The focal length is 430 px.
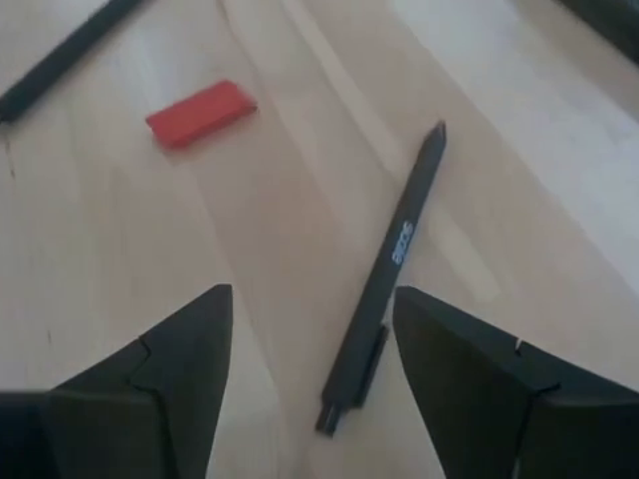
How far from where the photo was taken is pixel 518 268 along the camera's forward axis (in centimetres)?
17.7

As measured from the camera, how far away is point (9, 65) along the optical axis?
20.8 cm

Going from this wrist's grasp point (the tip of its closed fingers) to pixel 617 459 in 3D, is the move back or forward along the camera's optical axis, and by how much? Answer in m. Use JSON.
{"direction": "back", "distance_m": 0.059}

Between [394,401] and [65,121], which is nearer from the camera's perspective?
[394,401]

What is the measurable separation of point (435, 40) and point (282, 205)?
0.139 metres

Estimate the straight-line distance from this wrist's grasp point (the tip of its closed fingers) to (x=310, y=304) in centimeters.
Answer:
5.1

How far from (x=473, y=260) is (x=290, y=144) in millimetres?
92

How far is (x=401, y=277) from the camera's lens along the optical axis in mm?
170

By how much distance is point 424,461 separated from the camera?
13.9cm

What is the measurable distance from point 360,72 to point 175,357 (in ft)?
0.640

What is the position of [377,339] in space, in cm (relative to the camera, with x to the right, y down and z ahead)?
(2.0, 3.5, 15.2)

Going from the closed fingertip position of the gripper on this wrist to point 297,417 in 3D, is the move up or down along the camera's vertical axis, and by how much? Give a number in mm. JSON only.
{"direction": "down", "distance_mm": 39}

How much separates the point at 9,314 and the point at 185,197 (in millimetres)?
78

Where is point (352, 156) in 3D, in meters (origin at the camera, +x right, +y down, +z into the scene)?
(0.014, -0.037, 0.198)

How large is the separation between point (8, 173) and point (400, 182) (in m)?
0.170

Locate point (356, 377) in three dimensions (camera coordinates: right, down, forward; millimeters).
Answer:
(12, 45, 144)

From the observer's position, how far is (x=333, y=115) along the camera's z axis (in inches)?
8.24

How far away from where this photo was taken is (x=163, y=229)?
0.170m

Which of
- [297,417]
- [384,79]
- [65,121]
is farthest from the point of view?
[384,79]

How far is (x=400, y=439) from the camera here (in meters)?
0.141

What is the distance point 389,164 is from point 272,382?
0.353 ft

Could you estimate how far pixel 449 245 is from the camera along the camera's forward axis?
17.9 cm

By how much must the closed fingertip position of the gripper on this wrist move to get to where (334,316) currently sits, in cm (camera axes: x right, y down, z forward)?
(0.5, 0.9, 5.0)

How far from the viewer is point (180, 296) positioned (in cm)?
15.7

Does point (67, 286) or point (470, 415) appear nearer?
point (470, 415)

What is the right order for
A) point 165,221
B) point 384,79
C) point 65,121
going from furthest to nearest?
point 384,79 → point 65,121 → point 165,221

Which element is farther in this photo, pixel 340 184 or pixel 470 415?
pixel 340 184
